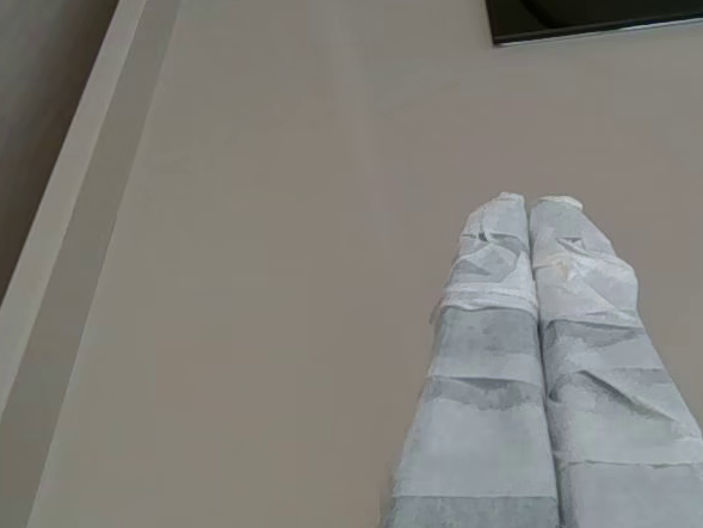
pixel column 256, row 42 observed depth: 427 mm
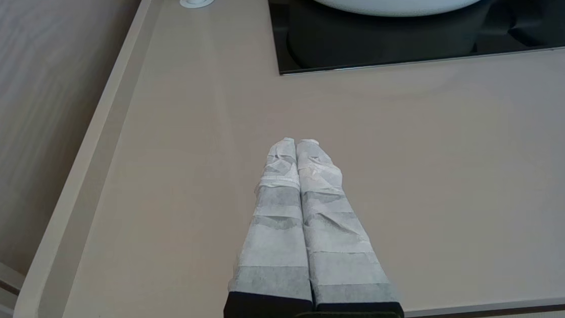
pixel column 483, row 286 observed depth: 231 mm
